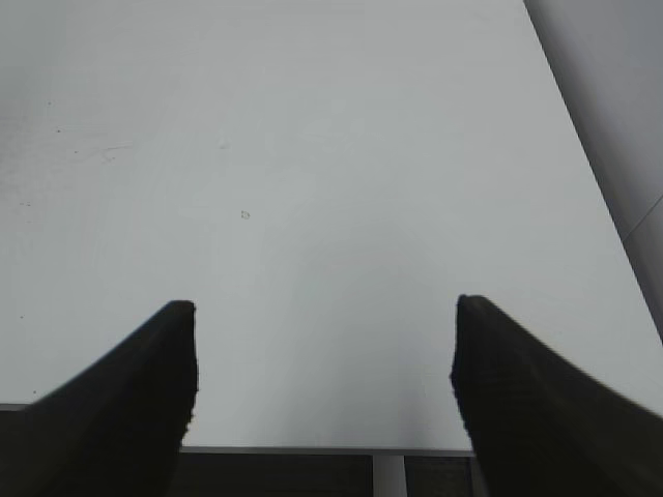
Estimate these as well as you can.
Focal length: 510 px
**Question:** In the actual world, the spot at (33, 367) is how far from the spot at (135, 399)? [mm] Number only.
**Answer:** 309

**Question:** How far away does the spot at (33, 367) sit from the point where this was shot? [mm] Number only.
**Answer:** 339

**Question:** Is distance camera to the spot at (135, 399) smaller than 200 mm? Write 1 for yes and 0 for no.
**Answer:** 1

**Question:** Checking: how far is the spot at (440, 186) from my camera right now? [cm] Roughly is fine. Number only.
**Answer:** 44

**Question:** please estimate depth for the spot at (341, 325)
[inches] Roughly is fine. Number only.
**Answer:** 14

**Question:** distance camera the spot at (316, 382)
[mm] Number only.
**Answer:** 338

